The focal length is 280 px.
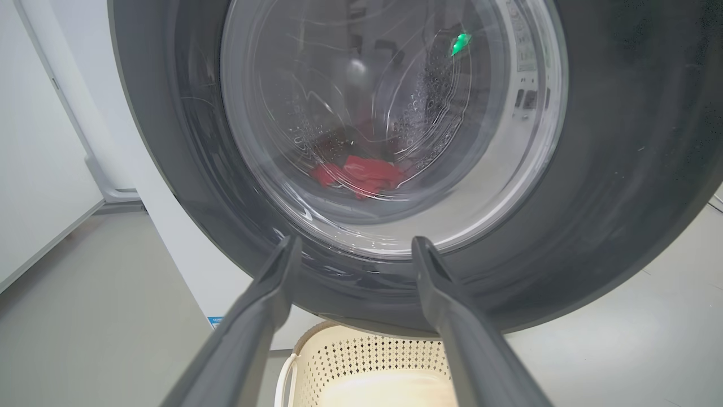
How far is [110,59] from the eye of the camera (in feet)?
0.82

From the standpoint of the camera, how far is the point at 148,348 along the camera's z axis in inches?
18.80

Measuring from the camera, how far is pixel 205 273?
16.20 inches

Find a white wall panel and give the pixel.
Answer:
(44, 170)

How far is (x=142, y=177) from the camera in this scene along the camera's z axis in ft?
1.04

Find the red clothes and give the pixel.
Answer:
(361,175)

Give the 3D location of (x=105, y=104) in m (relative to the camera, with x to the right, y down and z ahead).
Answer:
(-0.264, -0.115, 0.270)

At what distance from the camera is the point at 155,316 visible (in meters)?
0.53

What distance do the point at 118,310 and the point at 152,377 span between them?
18.2cm

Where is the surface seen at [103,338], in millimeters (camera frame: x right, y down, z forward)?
(-472, 224, 480)

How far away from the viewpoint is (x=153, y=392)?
0.42 m

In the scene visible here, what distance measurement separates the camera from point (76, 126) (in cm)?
80.3

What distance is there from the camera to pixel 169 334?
1.650 ft

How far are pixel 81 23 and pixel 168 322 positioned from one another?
0.49m
